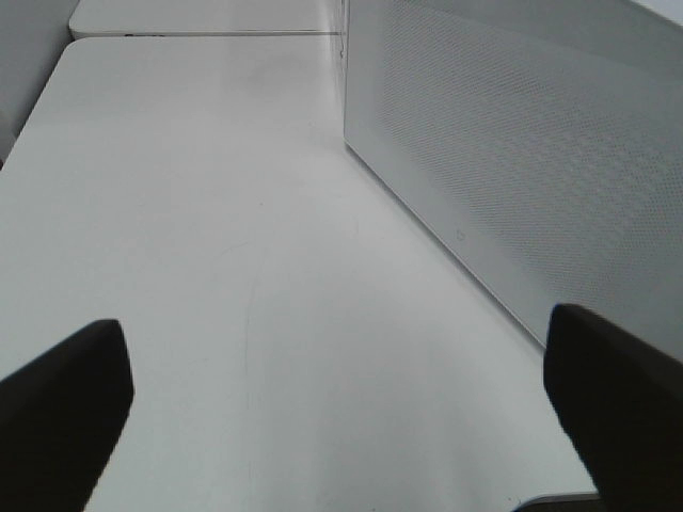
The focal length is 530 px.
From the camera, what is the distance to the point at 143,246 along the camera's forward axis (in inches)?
18.64

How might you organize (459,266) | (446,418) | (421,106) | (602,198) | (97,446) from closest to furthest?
1. (97,446)
2. (602,198)
3. (446,418)
4. (421,106)
5. (459,266)

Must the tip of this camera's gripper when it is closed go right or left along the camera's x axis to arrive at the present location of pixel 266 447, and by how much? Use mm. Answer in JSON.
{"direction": "left", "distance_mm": 49}

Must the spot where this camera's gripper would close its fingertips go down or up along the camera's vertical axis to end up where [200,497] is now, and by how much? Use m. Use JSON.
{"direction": "down", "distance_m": 0.136}

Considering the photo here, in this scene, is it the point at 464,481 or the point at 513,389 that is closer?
the point at 464,481

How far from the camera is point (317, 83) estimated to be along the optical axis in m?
0.645

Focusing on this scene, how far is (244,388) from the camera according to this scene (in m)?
0.384

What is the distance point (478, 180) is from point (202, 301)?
24.0 centimetres

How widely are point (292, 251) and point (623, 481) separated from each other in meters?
0.388

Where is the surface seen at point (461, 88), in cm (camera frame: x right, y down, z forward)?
(8.6, -10.2, 37.2)

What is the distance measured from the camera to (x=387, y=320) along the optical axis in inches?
16.67

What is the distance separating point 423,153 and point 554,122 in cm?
14.2

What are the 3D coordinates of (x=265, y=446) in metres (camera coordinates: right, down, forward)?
(-0.050, 0.144, 0.357)

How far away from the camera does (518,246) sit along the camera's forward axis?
38.5 centimetres

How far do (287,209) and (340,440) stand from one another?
224mm

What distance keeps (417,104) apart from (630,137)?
18.0 cm

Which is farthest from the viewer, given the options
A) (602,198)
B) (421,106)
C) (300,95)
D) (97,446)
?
(300,95)

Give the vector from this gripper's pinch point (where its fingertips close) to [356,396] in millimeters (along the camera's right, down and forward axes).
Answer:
(13, 86, 260)

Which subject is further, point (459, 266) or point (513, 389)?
point (459, 266)

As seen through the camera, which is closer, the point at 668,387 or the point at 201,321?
the point at 668,387

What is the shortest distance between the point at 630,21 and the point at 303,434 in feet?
1.014

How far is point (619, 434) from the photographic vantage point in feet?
0.315

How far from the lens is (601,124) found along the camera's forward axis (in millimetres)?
287

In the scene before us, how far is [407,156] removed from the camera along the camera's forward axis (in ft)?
1.529

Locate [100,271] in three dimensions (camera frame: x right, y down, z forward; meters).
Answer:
(-0.205, 0.033, 0.455)

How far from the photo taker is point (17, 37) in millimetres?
601

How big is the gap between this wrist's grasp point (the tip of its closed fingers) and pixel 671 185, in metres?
0.226
